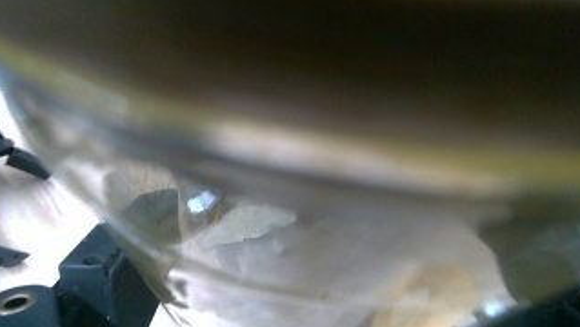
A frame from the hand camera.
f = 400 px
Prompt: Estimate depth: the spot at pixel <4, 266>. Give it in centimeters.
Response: Roughly 32 centimeters from the viewpoint.

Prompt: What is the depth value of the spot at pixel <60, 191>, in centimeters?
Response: About 38 centimeters.

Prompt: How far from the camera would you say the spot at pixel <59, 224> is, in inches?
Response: Close to 14 inches.

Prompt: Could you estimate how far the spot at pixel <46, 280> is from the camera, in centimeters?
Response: It's roughly 33 centimeters from the lens.

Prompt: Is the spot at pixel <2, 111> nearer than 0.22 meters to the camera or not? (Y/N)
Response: N

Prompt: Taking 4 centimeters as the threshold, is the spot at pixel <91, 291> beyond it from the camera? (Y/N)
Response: Y

